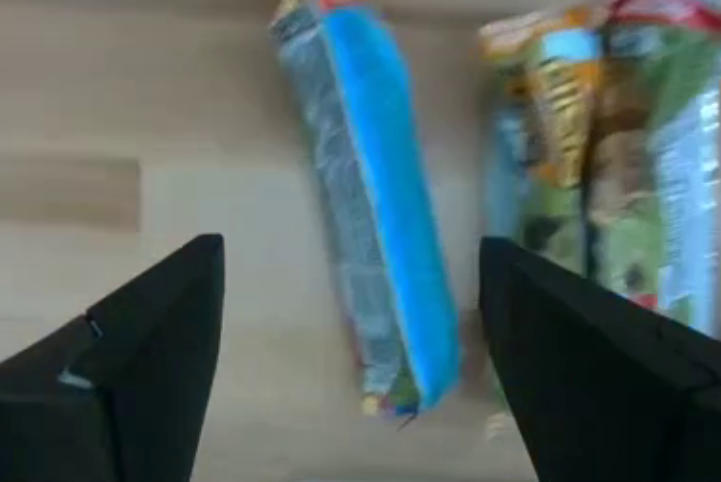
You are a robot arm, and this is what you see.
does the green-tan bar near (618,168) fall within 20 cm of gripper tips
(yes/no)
Yes.
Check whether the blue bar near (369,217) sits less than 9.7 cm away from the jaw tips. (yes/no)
Yes.
